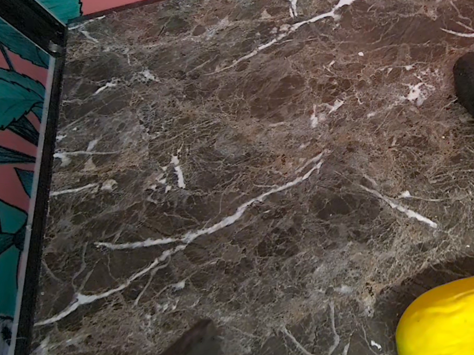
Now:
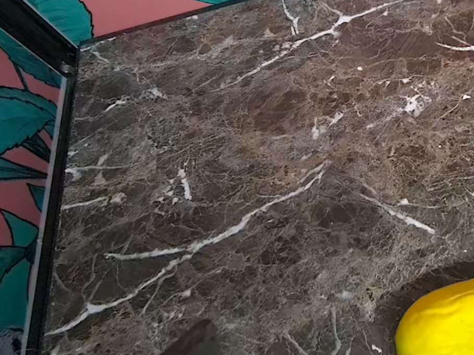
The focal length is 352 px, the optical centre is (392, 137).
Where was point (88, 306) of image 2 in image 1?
[78, 296]
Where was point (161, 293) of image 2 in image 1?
[154, 284]
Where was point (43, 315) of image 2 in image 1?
[32, 304]
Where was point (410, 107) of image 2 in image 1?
[413, 96]
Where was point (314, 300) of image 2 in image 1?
[312, 294]
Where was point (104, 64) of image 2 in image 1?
[93, 44]
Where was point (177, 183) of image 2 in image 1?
[170, 171]
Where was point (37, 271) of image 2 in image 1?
[26, 259]
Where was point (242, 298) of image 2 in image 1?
[238, 291]
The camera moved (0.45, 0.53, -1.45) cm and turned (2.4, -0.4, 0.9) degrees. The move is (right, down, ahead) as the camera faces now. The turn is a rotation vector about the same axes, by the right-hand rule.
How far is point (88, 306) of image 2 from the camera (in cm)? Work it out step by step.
Same point in image 1: (78, 296)
Lens distortion: small, but non-square pixels can throw off triangulation
Depth by eye ≈ 33.7 cm
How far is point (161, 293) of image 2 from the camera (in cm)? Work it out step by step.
Same point in image 1: (154, 284)
Lens distortion: small, but non-square pixels can throw off triangulation
Depth by eye ≈ 33.9 cm
